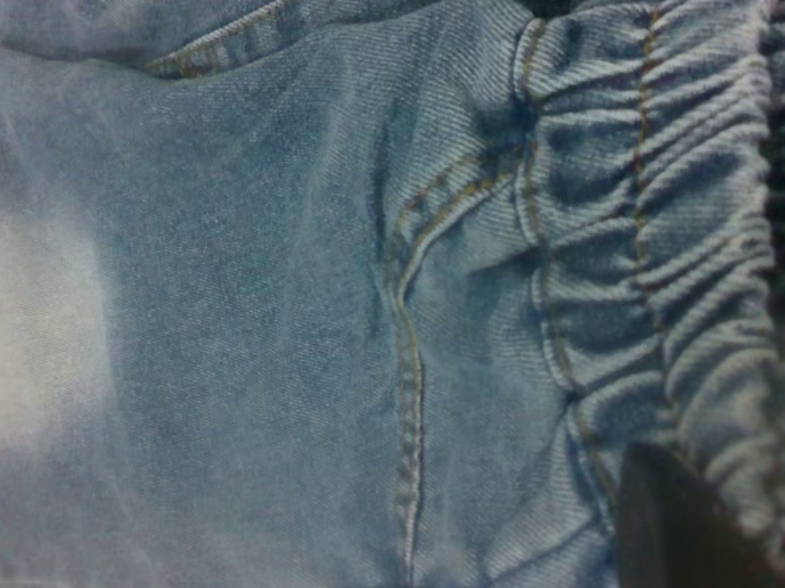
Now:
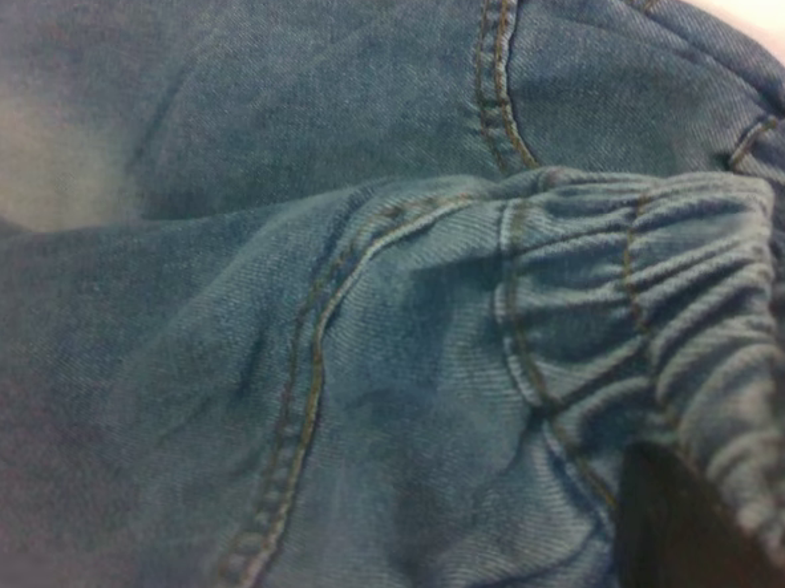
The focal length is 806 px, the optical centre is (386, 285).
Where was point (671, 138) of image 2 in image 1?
out of view
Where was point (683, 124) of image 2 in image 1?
out of view
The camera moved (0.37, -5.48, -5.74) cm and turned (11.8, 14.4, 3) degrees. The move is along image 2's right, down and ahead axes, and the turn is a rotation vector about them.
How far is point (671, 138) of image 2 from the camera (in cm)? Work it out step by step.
Match in image 1: out of view, so can't triangulate
Depth ≈ 23.6 cm
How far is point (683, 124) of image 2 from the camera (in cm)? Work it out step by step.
Match in image 1: out of view, so can't triangulate
Depth ≈ 23.5 cm
